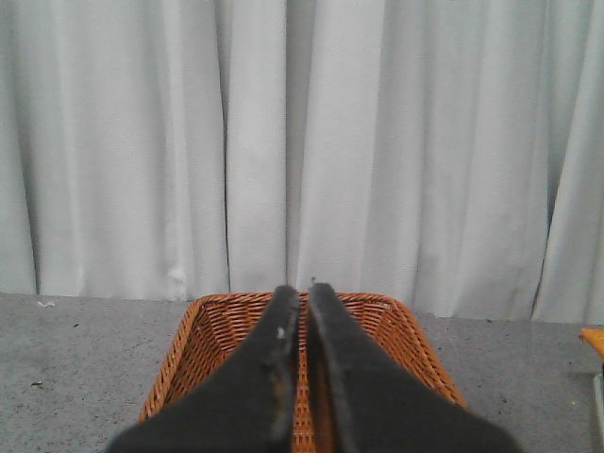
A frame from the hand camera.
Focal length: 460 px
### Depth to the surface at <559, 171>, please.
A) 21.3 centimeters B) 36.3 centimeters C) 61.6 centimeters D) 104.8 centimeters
C) 61.6 centimeters

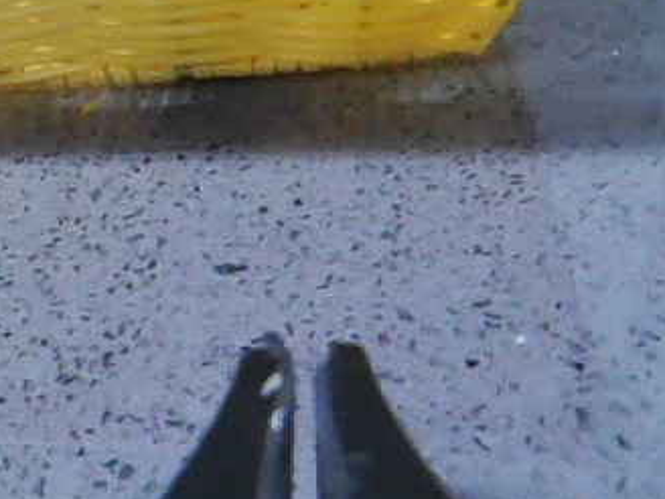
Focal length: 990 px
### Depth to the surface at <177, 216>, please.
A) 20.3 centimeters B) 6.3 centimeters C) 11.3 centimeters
A) 20.3 centimeters

